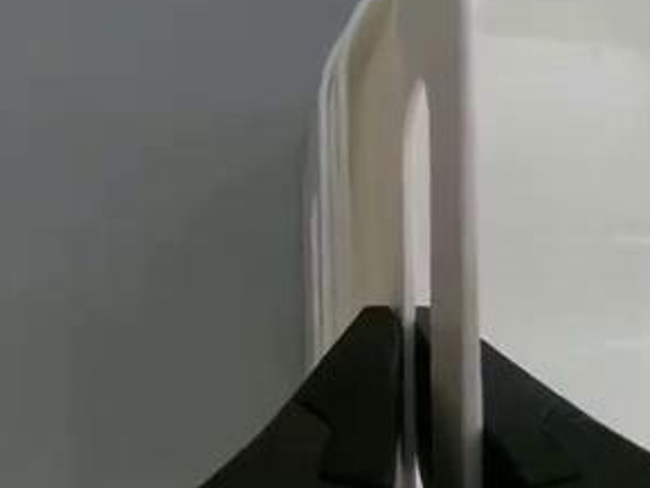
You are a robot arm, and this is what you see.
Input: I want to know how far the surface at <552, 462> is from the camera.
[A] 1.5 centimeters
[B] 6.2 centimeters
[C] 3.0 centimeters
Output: B
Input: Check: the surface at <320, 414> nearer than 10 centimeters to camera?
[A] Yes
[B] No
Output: A
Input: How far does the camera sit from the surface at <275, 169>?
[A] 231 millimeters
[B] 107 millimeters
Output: A
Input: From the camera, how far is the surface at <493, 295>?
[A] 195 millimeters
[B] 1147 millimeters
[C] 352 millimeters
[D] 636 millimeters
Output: A
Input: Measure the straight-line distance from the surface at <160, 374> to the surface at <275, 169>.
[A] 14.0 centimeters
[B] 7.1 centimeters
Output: B
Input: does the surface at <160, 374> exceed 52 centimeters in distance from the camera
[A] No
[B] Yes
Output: A
